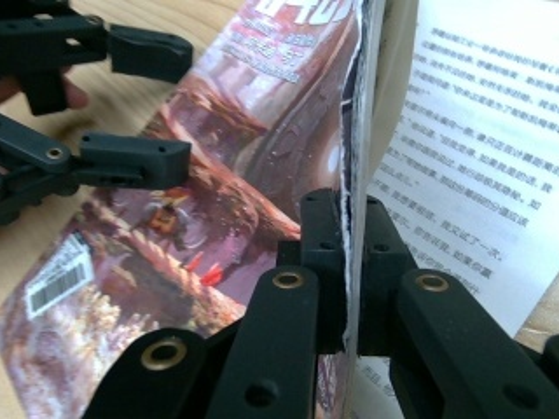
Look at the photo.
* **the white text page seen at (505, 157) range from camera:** 13.1 cm
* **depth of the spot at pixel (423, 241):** 13.4 cm
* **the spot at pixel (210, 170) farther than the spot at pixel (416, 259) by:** 4.4 cm
